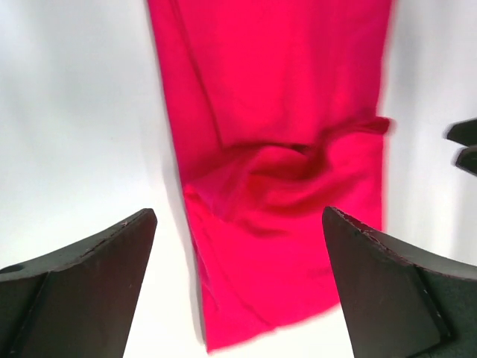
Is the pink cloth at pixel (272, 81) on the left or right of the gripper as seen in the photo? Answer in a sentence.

That's right.

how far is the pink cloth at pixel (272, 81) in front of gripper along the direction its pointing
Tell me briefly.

14.2 cm along the approach axis.

